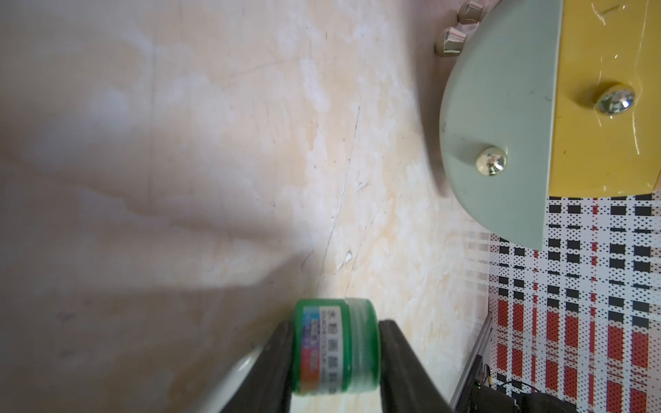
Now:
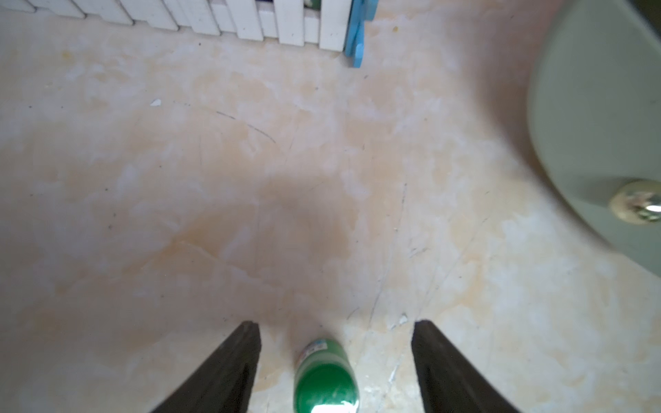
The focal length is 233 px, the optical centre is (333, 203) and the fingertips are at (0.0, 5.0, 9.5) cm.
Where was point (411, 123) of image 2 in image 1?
[367, 36]
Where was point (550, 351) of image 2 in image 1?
[415, 265]
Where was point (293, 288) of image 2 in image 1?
[231, 231]
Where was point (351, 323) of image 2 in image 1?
[306, 270]
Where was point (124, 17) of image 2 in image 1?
out of view
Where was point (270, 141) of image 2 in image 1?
out of view
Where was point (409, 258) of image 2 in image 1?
[356, 193]
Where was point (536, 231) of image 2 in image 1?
[419, 177]
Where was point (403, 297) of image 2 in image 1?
[350, 234]
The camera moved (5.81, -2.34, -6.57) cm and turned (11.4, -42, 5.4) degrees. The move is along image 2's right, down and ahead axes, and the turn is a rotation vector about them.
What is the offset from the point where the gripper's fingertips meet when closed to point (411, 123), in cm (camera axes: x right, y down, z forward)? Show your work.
In image 1: (367, 36)
Lens distortion: small
With the camera's turn undone = (367, 36) rotated by (-11.4, 42, -5.4) degrees = (562, 32)
Parallax in x = 562 − 411 = 151 px
Pixels from centre = 562 − 333 = 229 px
Depth = (focal length × move right − pixels from centre × move ahead) / parallax = (233 × 5.81 − 229 × (-6.57)) / 151 = (1353.73 − (-1504.53)) / 151 = 2858.26 / 151 = 18.9 cm
Right of the camera ≈ 6.3 cm
Down from the camera ≈ -6.1 cm
From the fingertips = (right, down, depth) − fingertips = (6.3, -6.1, 18.9) − (0.0, 5.0, 9.5) = (6.3, -11.1, 9.4) cm
Between the fingers? no
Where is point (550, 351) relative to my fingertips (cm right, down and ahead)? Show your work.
In image 1: (415, 265)
Lens distortion: small
With the camera's turn undone = (415, 265) rotated by (-11.4, 42, -5.4) degrees = (831, 391)
Parallax in x = 831 − 550 = 281 px
Pixels from centre = 831 − 333 = 498 px
Depth = (focal length × move right − pixels from centre × move ahead) / parallax = (233 × 5.81 − 498 × (-6.57)) / 281 = (1353.73 − (-3271.86)) / 281 = 4625.59 / 281 = 16.5 cm
Right of the camera ≈ 15.4 cm
Down from the camera ≈ 9.9 cm
From the fingertips = (right, down, depth) − fingertips = (15.4, 9.9, 16.5) − (0.0, 5.0, 9.5) = (15.4, 4.9, 7.0) cm
Between the fingers? no
